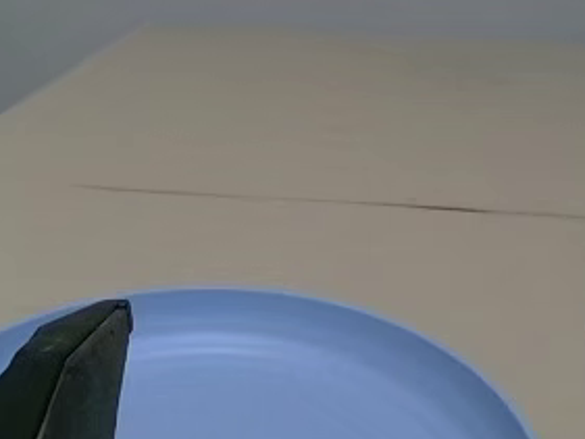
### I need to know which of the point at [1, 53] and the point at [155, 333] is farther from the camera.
point at [1, 53]

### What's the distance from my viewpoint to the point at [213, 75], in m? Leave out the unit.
0.806

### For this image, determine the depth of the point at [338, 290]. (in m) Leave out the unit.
0.381

